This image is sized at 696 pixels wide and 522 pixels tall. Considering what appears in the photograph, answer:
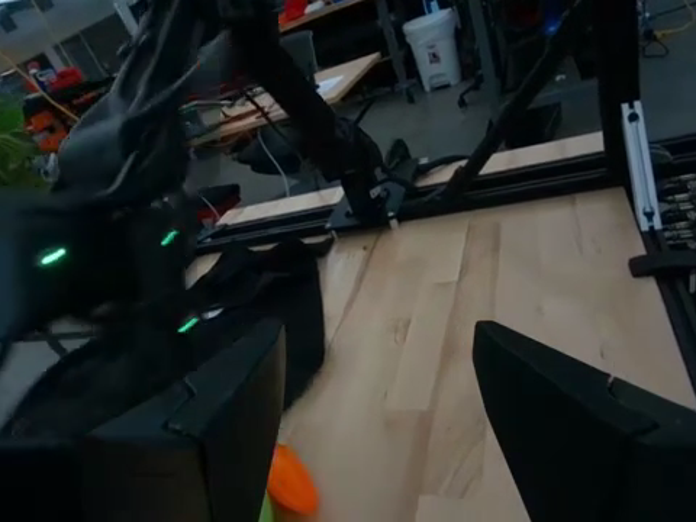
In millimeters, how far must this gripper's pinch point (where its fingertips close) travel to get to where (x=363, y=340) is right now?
448

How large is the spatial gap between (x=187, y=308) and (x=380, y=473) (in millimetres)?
218

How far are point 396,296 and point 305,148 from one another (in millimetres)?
252

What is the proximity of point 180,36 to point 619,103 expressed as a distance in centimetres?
51.1

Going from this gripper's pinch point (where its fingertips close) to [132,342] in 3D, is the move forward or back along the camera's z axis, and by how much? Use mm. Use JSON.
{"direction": "forward", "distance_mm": 164}

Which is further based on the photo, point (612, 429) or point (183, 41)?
point (183, 41)

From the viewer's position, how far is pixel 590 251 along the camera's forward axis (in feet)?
1.787

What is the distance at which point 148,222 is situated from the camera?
0.296 m

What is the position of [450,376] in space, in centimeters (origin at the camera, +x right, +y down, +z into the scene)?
(10.0, 11.3, 46.0)

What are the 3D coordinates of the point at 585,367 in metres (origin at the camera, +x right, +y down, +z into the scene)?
(0.040, 0.018, 0.079)

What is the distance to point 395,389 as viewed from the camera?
1.540 feet

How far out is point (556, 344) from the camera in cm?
45.0

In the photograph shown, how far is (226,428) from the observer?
67 millimetres

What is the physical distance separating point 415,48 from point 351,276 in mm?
5058

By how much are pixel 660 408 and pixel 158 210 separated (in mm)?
295

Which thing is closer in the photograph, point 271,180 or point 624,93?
point 624,93

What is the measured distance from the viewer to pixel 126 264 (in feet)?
0.921

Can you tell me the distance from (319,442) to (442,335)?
0.173 m

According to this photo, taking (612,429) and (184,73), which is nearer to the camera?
(612,429)

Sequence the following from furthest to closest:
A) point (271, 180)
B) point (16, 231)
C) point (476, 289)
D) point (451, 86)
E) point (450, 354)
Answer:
point (451, 86) > point (271, 180) > point (476, 289) > point (450, 354) > point (16, 231)

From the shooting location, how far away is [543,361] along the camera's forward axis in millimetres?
82

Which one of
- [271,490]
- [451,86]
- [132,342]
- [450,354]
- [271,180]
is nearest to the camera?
[132,342]

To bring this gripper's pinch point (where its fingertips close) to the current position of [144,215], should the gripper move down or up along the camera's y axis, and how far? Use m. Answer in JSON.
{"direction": "up", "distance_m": 0.049}

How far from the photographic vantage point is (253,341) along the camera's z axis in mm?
93

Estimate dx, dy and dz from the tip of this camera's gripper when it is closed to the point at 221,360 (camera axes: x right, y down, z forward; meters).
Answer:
(-0.030, -0.003, -0.028)

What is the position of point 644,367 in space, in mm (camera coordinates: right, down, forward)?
(250, 90, 396)

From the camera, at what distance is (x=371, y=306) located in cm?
60.2
